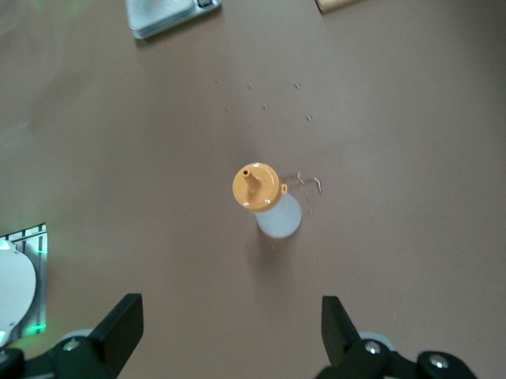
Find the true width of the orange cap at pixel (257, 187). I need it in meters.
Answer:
0.056 m
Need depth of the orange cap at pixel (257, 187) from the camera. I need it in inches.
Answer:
13.0 in
